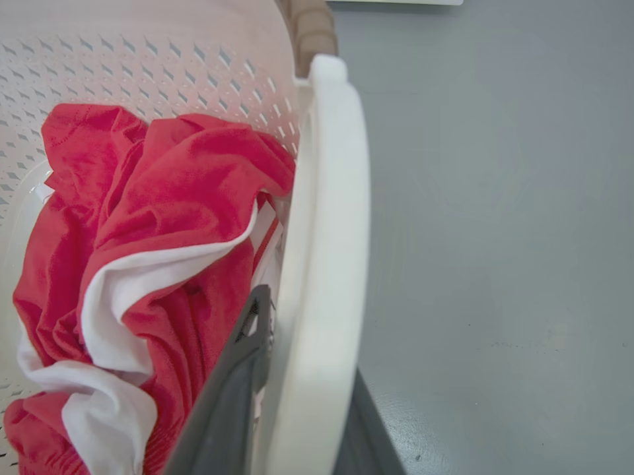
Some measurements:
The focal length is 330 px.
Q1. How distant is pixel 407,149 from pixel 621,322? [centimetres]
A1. 15

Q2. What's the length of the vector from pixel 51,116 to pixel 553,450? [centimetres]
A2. 33

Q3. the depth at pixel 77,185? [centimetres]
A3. 18

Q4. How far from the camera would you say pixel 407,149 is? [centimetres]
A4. 21

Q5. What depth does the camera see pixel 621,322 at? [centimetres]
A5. 19

